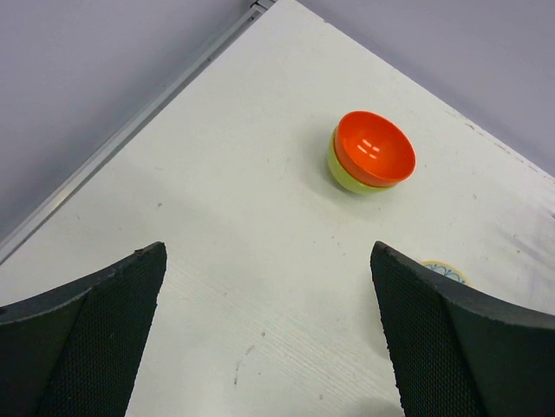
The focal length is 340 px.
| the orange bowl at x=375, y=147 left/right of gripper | Right |
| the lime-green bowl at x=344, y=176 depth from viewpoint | 0.433 m |
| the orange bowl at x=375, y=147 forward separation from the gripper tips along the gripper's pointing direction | 0.297 m |
